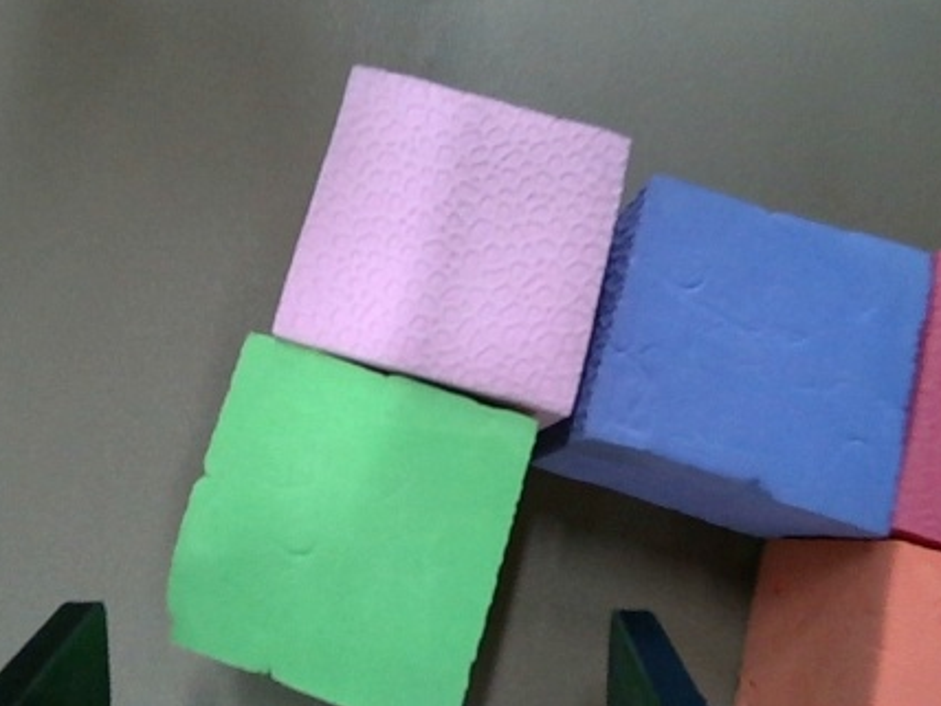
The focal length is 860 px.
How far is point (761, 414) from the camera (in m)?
0.165
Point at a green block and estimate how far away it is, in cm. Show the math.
Position in the image: (350, 513)
Endpoints: (300, 688), (393, 376)
Size in the image = √((393 − 300)² + (688 − 376)²) = 326 px
Physical size ≈ 5.9 cm
Distance from the camera = focal length × physical size / size in the image = 860 × 5.9 / 326 = 15.6 cm
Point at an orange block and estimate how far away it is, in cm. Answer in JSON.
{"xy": [902, 652], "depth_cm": 15.6}
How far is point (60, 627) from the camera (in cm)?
13.8
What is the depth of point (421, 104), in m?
0.174
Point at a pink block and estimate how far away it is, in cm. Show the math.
Position in the image: (447, 265)
Endpoints: (313, 198), (599, 283)
Size in the image = √((599 − 313)² + (283 − 198)²) = 298 px
Physical size ≈ 5.9 cm
Distance from the camera = focal length × physical size / size in the image = 860 × 5.9 / 298 = 17.0 cm
